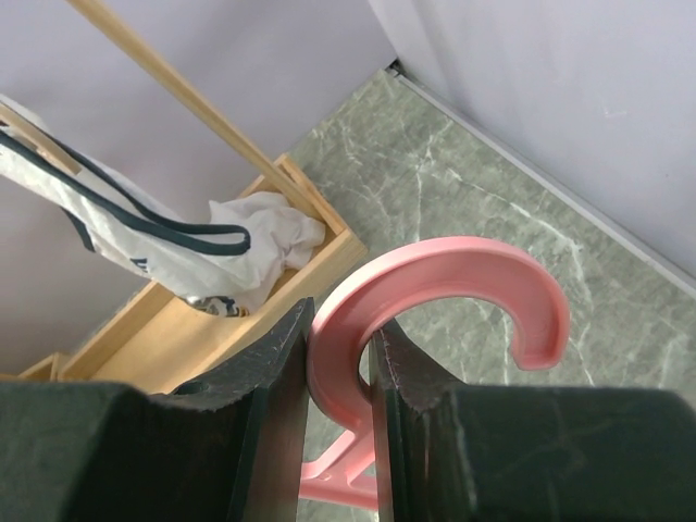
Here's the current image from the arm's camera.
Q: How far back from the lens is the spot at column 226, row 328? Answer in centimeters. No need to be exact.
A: Seen from the camera, the spot at column 226, row 328 lies at a depth of 67 cm.
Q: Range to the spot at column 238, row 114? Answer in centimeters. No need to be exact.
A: In camera coordinates, the spot at column 238, row 114 has a depth of 72 cm.
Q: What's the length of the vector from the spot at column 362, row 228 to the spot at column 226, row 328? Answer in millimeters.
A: The direct distance between the spot at column 362, row 228 and the spot at column 226, row 328 works out to 265 mm.
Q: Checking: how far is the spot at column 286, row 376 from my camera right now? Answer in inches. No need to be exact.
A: The spot at column 286, row 376 has a depth from the camera of 4 in.
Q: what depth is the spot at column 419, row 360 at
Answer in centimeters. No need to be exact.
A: The spot at column 419, row 360 has a depth from the camera of 9 cm.
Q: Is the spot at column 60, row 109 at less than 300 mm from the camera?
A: No.
